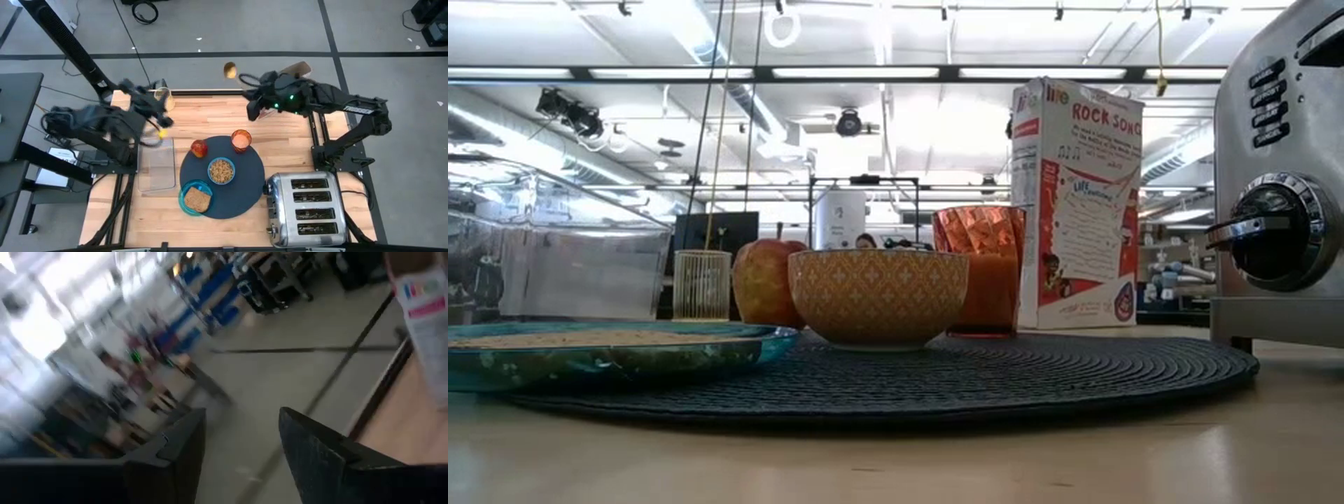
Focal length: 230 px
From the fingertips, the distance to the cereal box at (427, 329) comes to 42.9 centimeters.
